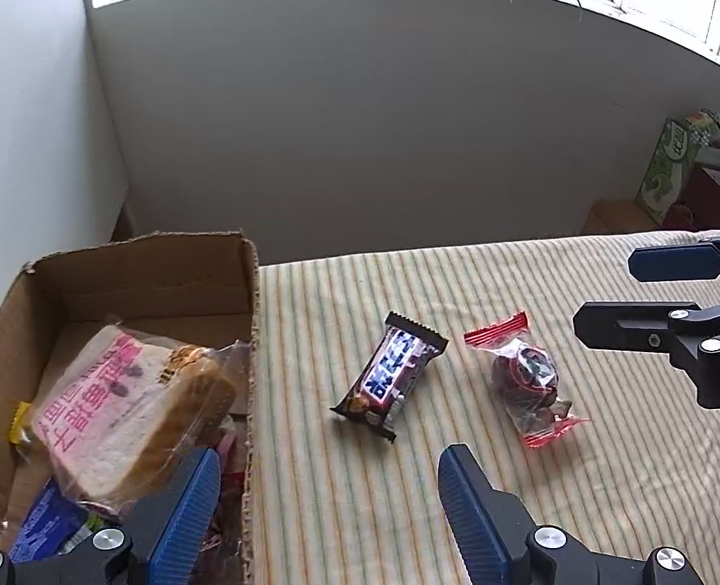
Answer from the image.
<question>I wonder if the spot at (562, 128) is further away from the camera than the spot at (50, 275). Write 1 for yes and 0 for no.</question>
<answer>1</answer>
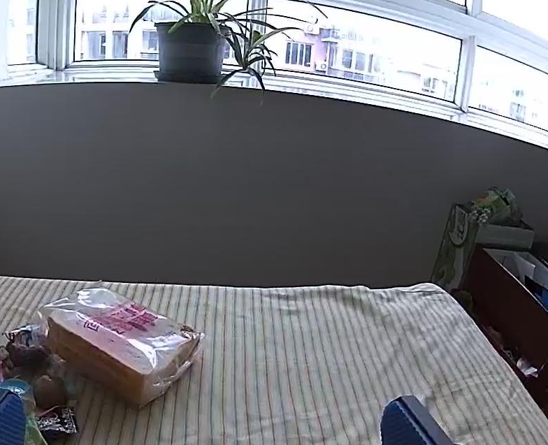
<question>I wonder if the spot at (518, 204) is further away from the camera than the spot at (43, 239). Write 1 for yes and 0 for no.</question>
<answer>1</answer>
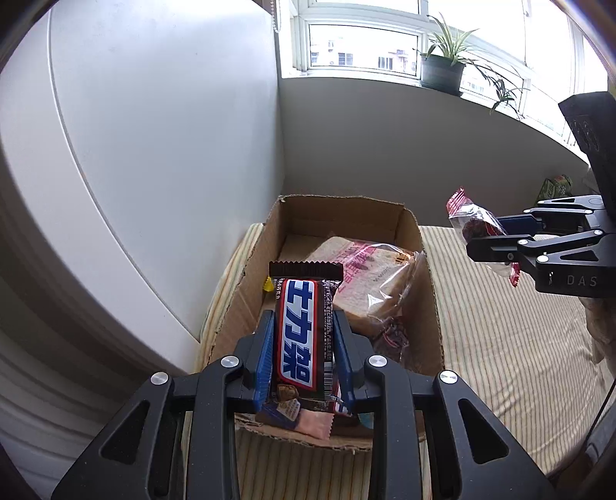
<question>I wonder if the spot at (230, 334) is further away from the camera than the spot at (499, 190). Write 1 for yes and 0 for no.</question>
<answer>0</answer>
